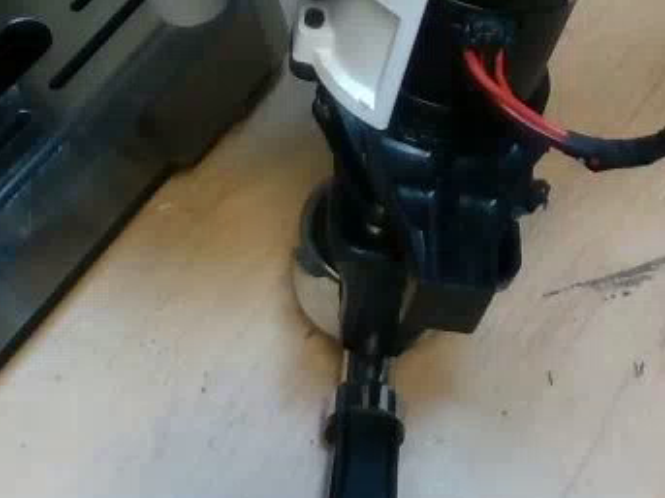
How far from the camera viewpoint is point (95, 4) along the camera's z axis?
1.382ft

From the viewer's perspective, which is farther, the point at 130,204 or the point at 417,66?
the point at 130,204

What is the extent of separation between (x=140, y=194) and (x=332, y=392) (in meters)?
0.104

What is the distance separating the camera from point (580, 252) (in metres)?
0.436

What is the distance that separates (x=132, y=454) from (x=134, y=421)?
1.2 cm

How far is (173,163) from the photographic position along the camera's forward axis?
43.9 cm

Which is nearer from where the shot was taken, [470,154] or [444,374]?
[470,154]

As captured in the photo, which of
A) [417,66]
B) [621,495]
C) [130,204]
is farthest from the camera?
[130,204]

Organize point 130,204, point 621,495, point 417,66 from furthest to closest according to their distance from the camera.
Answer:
point 130,204
point 621,495
point 417,66

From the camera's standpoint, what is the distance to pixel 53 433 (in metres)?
0.388

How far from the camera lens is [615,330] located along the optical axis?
418 mm

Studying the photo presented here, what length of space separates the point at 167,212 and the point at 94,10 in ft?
0.250

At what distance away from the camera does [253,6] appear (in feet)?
1.439

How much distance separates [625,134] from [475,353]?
11.9 centimetres

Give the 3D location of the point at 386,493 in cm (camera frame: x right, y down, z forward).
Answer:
(1.7, 7.5, 35.9)

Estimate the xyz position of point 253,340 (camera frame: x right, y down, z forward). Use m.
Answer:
(-0.028, 0.032, 0.411)

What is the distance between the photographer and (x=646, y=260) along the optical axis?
0.435 metres

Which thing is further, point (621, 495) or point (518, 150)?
point (621, 495)

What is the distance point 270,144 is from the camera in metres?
0.462

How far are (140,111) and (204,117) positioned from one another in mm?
39

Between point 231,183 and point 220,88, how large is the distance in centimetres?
3.6

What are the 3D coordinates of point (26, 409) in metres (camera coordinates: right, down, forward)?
(-0.103, 0.054, 0.392)

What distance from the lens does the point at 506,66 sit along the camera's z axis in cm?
29.8
